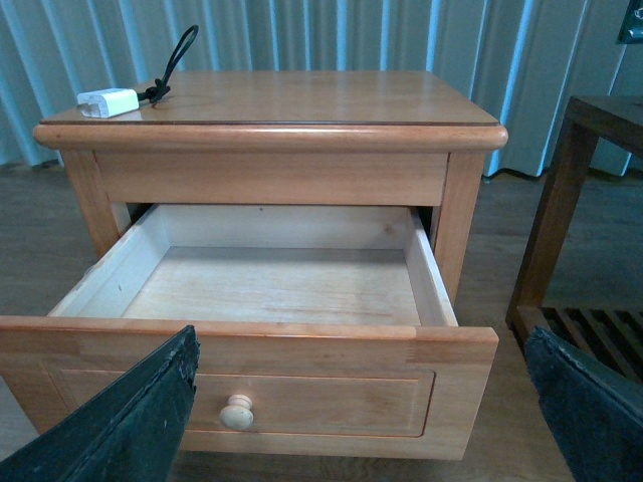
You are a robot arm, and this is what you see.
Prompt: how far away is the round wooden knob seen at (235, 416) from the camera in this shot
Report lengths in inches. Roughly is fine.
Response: 11 in

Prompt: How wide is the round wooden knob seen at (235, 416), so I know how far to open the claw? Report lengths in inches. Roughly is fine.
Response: 1 in

